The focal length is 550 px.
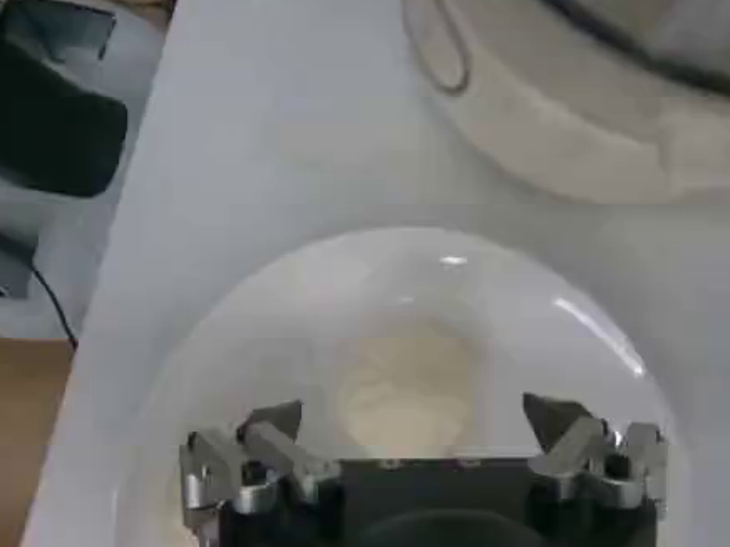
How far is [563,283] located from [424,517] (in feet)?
0.771

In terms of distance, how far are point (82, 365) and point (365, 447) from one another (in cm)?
16.8

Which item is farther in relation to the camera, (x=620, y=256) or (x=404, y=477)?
(x=620, y=256)

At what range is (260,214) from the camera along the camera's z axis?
0.345 m

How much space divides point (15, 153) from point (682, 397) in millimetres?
841

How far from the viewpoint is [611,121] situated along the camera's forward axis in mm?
264

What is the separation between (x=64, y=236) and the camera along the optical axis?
2.748 feet

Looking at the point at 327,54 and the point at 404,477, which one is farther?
the point at 327,54

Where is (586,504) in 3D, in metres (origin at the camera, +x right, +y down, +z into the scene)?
(0.052, 0.054, 0.123)

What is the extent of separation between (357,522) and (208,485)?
0.129 feet

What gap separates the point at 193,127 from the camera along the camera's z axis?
0.357 meters

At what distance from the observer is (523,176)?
34.4 centimetres

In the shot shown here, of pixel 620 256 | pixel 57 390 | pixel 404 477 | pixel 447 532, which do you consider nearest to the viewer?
pixel 447 532

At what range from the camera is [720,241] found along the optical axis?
1.174 feet

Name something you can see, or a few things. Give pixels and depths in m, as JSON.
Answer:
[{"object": "baozi", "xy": [409, 385], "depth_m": 0.318}]

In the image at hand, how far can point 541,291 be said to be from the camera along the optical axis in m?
0.319

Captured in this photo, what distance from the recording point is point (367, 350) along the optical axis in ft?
1.049

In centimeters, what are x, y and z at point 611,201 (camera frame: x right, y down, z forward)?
(16.0, -4.6, 34.5)
